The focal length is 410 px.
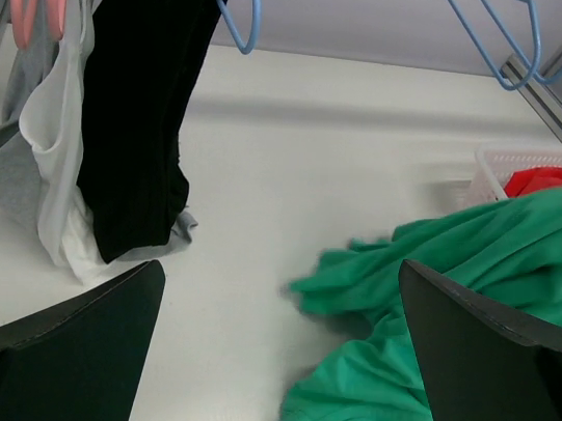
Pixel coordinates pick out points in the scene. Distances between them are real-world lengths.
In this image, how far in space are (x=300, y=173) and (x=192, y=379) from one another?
0.31m

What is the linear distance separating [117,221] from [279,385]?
8.83 inches

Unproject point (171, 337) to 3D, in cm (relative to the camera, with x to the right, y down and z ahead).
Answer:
(-10.8, 12.6, 40.1)

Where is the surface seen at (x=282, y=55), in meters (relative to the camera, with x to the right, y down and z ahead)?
(0.002, -0.282, 0.745)

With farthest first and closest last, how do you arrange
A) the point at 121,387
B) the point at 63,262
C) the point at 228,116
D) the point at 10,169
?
the point at 228,116, the point at 63,262, the point at 10,169, the point at 121,387

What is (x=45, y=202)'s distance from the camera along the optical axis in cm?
35.2

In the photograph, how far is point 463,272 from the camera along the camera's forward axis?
0.30 metres

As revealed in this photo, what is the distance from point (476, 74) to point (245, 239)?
2.482ft

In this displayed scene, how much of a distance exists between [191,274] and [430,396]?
0.36 m

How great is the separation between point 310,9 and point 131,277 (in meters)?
0.72

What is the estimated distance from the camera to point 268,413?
0.38 metres

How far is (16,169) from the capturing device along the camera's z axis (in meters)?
0.33

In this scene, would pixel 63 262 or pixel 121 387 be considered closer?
pixel 121 387

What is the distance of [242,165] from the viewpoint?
22.06 inches

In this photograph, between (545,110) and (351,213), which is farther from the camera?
(545,110)

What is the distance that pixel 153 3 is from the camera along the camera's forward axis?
13.16 inches

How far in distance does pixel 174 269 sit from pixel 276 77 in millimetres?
404

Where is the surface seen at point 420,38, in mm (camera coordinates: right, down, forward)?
(284, -350, 831)

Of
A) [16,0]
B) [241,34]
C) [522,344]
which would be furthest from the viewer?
[241,34]

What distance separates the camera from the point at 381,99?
74.2 cm

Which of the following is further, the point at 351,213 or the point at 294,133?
the point at 294,133

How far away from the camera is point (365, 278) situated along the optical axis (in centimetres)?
41.4

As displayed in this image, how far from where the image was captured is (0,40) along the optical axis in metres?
0.59
